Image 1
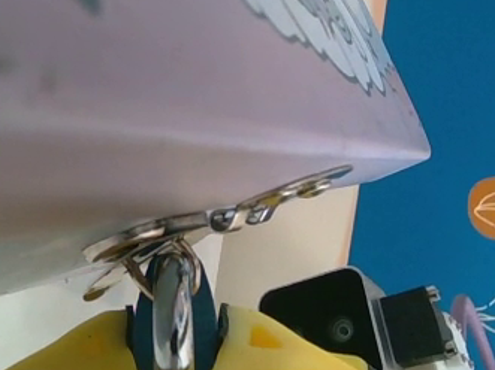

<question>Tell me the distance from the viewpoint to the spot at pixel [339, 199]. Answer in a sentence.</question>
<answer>It's roughly 63.3 cm from the lens.</answer>
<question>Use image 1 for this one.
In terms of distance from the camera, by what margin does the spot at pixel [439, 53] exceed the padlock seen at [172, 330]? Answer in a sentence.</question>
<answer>I'd say 53.2 cm.</answer>
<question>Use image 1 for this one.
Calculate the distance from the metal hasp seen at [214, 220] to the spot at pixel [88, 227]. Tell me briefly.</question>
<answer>Approximately 2.5 cm.</answer>
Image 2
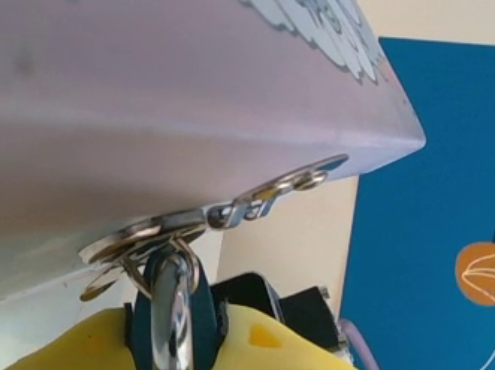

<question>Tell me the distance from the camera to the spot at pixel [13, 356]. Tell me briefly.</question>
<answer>Depth: 25.7 cm.</answer>
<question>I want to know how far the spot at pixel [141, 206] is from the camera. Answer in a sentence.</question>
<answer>It's 7.3 cm away.</answer>
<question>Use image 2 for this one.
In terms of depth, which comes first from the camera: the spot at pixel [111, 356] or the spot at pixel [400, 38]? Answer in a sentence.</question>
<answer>That would be the spot at pixel [111, 356].</answer>
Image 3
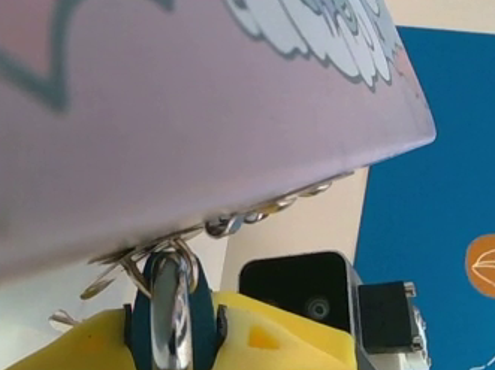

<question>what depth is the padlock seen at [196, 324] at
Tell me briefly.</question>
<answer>Somewhere near 8.1 cm.</answer>
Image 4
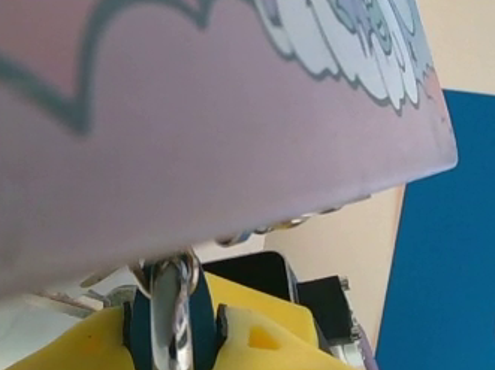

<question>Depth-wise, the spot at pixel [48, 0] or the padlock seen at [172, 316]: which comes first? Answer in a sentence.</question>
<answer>That's the spot at pixel [48, 0].</answer>
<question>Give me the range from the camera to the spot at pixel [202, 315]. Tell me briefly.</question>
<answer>Roughly 8.5 cm.</answer>
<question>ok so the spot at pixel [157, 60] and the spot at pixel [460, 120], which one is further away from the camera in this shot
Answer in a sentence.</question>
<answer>That would be the spot at pixel [460, 120].</answer>
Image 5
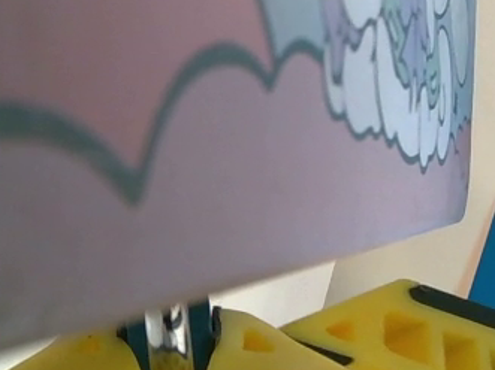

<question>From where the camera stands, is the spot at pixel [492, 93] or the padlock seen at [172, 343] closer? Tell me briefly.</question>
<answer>Going with the padlock seen at [172, 343].</answer>
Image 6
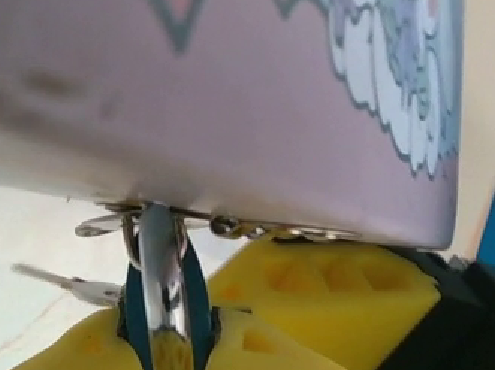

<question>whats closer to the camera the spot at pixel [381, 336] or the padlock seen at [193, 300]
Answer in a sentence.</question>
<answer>The padlock seen at [193, 300] is nearer.</answer>
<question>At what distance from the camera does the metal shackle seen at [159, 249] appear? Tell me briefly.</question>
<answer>Looks like 8.0 cm.</answer>
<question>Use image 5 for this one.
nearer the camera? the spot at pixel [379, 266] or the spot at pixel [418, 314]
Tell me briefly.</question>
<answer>The spot at pixel [418, 314], I think.</answer>
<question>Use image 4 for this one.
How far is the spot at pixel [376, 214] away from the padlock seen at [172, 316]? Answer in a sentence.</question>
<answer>The distance is about 58.8 cm.</answer>
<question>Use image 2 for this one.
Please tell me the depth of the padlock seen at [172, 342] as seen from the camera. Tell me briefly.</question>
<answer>Roughly 7.3 cm.</answer>
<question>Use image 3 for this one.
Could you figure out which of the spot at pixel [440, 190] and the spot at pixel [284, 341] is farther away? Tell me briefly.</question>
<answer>Looks like the spot at pixel [440, 190].</answer>
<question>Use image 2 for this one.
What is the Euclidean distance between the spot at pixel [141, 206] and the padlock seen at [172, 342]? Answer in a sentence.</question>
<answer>That's roughly 1.7 cm.</answer>
